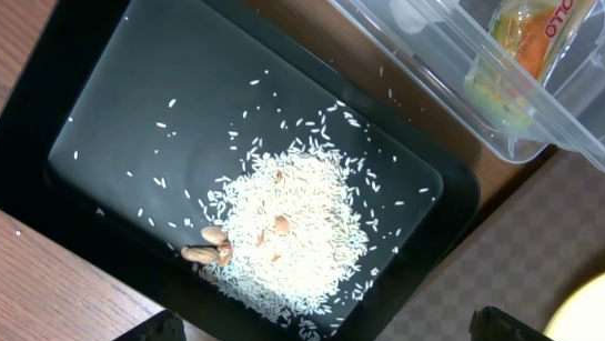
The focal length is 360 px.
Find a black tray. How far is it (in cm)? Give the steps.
Location: (191, 48)
Endpoints: (33, 53), (418, 284)
Span in pixels = √((418 - 33)² + (284 - 53)²) = 449 px
Physical span ≈ 27.2 cm
Depth = focal length · physical span / span in pixels = 360 · 27.2 / 449 = 21.8 cm
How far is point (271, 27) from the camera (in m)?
0.222
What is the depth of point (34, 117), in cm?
22.7
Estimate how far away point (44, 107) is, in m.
0.229
